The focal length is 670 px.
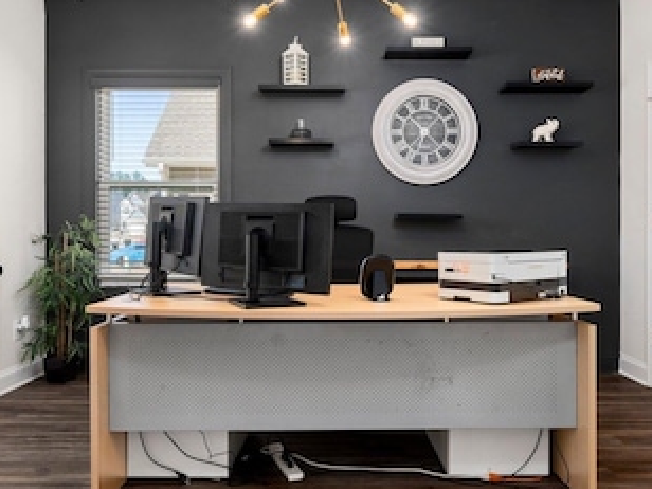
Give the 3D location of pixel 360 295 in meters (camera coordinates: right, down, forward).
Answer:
(0.16, 0.22, 2.93)

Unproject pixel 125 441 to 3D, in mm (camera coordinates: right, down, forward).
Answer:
(-822, 810, 2776)

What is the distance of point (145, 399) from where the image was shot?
2.58m

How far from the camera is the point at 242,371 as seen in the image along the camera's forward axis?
8.54 feet

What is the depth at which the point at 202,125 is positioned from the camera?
193 inches

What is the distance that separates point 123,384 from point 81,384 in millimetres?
2168

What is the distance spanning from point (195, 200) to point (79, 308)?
2075mm

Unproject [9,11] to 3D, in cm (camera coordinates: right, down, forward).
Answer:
(-204, -150, 432)

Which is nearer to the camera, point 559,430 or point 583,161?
point 559,430

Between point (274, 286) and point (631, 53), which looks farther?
point (631, 53)

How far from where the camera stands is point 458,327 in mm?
2622

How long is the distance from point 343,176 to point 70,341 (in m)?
2.22

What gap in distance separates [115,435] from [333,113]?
115 inches

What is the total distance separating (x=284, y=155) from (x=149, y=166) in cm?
100

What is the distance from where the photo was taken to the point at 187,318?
261 centimetres

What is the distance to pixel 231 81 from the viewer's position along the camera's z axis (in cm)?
485

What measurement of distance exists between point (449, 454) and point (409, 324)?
61cm

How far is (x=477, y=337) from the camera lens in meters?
2.62

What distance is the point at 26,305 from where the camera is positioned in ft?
14.9

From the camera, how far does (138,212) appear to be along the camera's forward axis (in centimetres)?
493
